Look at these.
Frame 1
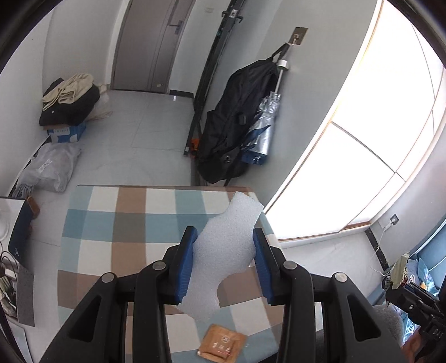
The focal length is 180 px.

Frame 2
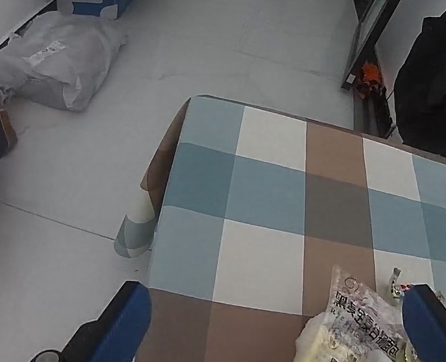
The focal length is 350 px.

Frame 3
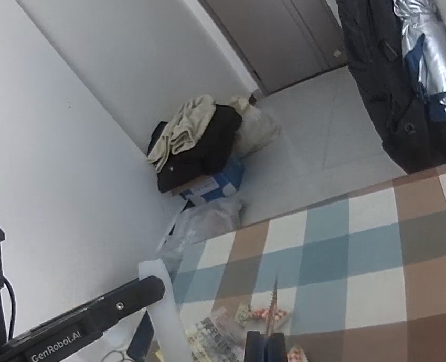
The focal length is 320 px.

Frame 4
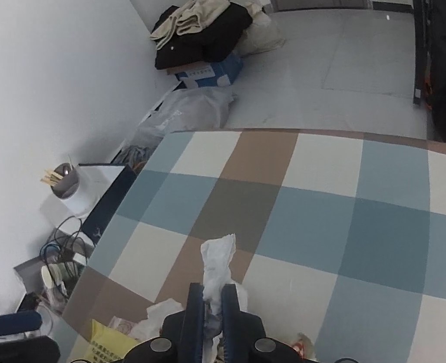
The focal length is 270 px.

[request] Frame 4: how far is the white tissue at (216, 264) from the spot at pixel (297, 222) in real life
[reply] Straight line: 92 mm.
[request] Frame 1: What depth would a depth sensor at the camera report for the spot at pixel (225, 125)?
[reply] About 511 mm from the camera.
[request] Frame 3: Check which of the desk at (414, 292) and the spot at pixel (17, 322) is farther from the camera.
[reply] The spot at pixel (17, 322) is more distant.
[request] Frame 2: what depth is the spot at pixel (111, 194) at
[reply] 750 mm, roughly.
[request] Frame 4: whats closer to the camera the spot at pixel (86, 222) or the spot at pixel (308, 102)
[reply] Should be the spot at pixel (86, 222).
